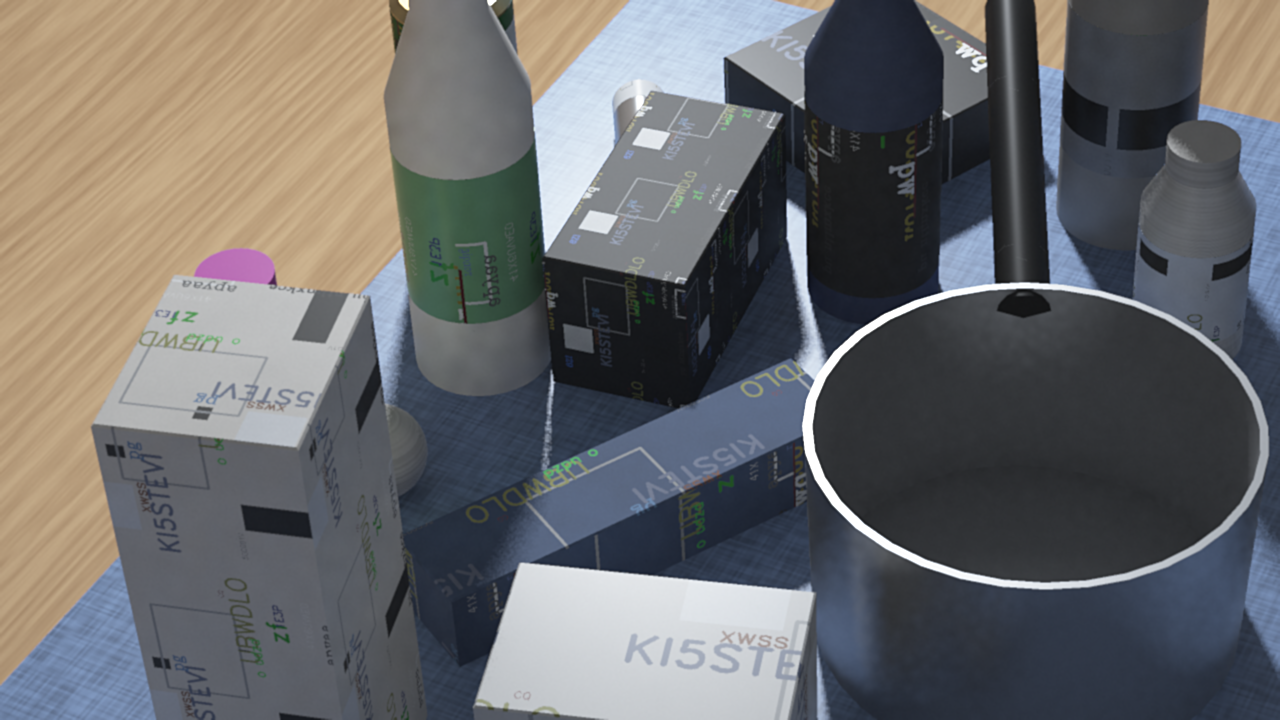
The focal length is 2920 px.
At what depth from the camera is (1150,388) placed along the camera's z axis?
1143 mm

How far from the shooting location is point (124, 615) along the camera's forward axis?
1.157 m

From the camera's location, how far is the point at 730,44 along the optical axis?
1446mm

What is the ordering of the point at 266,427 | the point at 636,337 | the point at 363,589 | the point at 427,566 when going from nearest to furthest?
the point at 266,427, the point at 363,589, the point at 427,566, the point at 636,337

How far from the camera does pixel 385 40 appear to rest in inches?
107.78

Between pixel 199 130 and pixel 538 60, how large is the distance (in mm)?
318

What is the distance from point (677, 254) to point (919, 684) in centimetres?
23.3

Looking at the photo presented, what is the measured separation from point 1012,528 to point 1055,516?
0.062 ft

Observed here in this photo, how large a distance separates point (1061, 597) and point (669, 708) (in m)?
0.142

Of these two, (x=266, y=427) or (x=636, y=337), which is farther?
(x=636, y=337)

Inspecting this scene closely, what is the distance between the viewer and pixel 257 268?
108.5 cm

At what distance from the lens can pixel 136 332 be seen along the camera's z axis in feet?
7.941

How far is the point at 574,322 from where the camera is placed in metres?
1.227

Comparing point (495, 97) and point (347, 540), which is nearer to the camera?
point (347, 540)

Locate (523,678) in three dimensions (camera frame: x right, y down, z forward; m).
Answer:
(-0.041, 0.112, 1.030)

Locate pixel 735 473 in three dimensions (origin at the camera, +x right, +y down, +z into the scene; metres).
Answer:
(0.038, 0.045, 1.154)

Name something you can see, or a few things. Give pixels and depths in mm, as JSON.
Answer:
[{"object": "bottle", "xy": [1198, 234], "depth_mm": 1193}]

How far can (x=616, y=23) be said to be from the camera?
146.5 cm
